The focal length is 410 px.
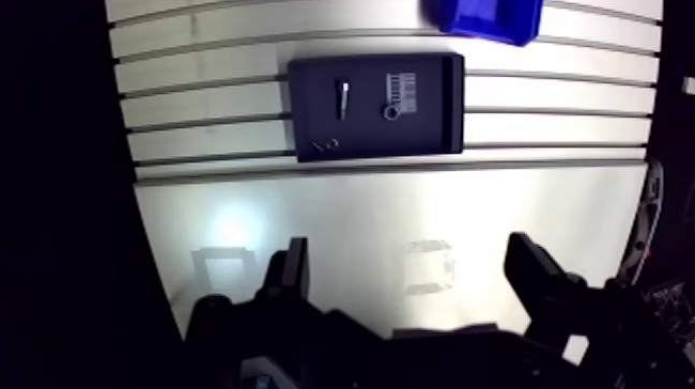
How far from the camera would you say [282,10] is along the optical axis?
1.478 feet

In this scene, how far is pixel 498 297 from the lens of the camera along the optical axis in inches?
24.89

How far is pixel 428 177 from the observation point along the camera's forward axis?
54.0 cm

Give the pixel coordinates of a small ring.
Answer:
[391, 112]

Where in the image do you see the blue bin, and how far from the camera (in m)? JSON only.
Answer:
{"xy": [484, 13], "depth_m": 0.457}

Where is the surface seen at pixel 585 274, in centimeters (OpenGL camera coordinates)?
(41.9, -13.9, -62.5)

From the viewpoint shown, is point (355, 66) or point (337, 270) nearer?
point (355, 66)

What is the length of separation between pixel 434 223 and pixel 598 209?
0.282m

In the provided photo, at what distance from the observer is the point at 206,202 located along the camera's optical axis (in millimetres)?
544

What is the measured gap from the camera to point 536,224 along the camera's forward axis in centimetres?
57.7

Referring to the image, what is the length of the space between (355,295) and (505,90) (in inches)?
14.61

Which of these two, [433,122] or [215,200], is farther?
[215,200]

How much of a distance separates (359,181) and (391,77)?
0.465 feet

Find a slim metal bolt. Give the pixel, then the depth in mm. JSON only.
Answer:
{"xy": [343, 94], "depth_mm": 489}

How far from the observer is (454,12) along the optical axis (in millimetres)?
398

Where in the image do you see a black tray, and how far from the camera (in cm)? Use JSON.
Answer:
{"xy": [432, 126], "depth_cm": 51.4}

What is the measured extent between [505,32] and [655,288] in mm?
2210

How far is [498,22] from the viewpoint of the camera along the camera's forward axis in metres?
0.459

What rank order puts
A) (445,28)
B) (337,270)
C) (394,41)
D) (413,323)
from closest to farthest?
(445,28)
(394,41)
(337,270)
(413,323)

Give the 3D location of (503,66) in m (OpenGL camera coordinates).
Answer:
(0.202, 0.165, -0.486)

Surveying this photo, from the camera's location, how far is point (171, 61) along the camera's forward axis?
18.49 inches
